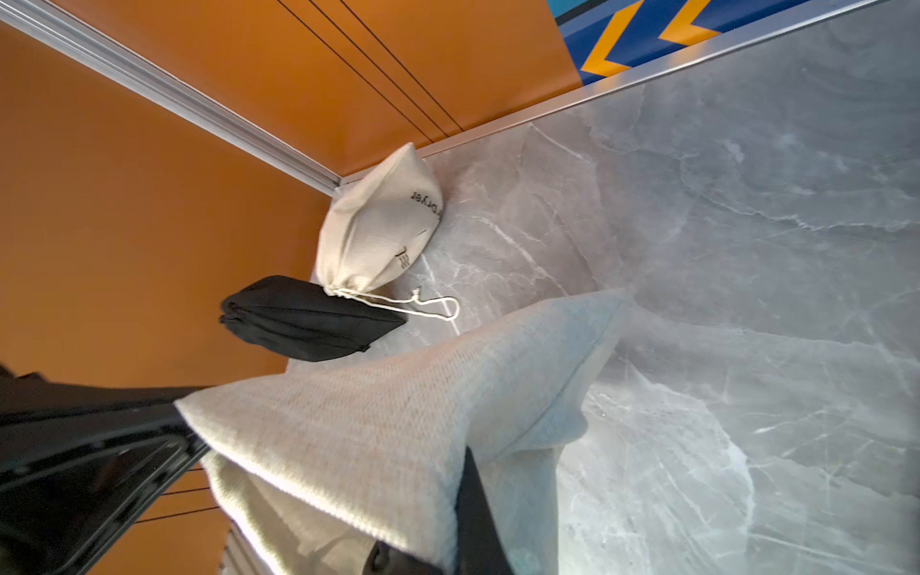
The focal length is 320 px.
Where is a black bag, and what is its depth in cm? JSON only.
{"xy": [308, 319], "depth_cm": 42.2}
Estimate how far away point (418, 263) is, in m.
0.51
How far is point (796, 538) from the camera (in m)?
0.20
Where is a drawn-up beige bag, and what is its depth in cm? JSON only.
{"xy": [379, 224], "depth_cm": 40.7}
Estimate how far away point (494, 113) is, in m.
0.51
